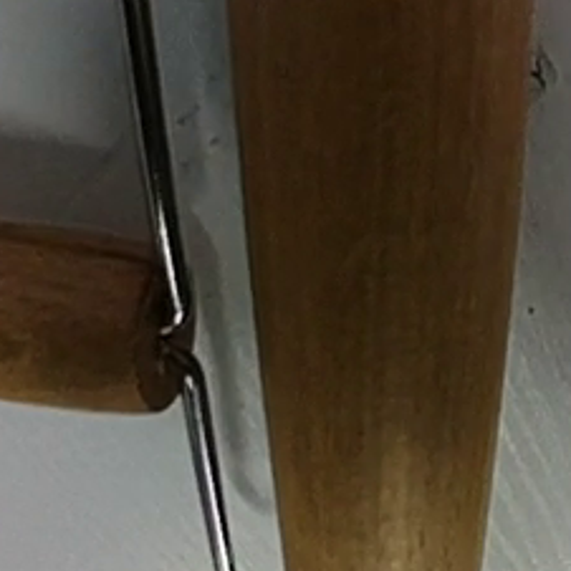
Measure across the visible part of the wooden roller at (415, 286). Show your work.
Real size: about 2.8 cm
Edges: (253, 286), (511, 286)
Size in the image = 511 - 253 = 258 px
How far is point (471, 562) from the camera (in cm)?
11.0
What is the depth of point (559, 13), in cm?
9.4
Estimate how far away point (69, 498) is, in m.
0.154
